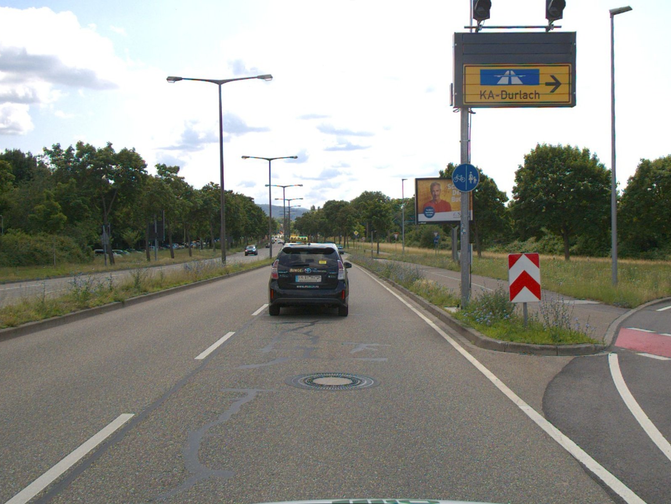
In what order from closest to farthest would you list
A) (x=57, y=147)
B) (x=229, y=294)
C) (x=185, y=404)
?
(x=185, y=404), (x=229, y=294), (x=57, y=147)

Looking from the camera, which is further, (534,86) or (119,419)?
(534,86)

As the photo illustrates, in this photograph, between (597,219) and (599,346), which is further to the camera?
(597,219)

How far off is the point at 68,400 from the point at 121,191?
2203 inches

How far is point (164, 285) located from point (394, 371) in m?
14.5

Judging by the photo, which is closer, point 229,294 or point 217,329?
point 217,329

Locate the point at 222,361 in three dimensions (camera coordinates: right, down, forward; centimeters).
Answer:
(-151, 140, 911)

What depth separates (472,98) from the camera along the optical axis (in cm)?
1435

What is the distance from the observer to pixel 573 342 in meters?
10.2

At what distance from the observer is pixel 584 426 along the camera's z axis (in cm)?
595

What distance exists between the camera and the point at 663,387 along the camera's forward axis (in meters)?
7.82

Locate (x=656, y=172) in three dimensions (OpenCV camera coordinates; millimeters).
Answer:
(29976, -7070, 62471)

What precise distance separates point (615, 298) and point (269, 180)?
5279 cm

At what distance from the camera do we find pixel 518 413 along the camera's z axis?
643cm

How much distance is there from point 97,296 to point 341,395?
11.7m

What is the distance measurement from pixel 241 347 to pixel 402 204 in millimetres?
65869

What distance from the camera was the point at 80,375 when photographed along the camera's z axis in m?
8.06

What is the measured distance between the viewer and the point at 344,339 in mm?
11449

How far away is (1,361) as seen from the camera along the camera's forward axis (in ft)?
30.2

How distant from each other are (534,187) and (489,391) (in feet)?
212

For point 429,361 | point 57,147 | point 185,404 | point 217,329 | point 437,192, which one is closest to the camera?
point 185,404

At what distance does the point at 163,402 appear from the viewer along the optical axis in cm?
666

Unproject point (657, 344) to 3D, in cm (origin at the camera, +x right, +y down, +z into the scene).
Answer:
(549, 149, 1143)
